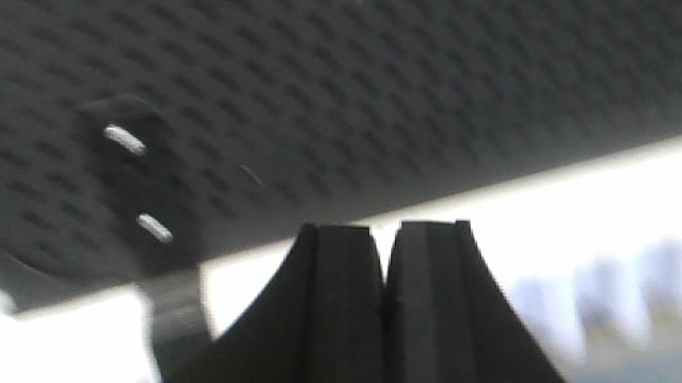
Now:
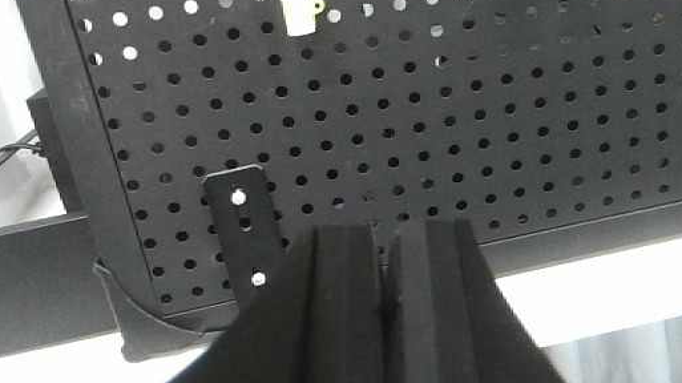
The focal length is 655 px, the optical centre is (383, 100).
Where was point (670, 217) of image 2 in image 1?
[581, 140]
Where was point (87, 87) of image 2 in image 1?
out of view
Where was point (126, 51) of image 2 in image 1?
out of view
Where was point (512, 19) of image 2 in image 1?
out of view
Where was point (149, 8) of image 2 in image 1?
out of view
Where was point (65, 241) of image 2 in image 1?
out of view
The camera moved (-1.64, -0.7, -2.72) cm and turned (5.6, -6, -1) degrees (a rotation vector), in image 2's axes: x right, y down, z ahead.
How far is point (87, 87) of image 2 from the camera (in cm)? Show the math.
In image 1: out of view, so can't triangulate
Depth by eye ≈ 31.0 cm
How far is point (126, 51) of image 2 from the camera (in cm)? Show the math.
In image 1: out of view, so can't triangulate
Depth by eye ≈ 30.9 cm
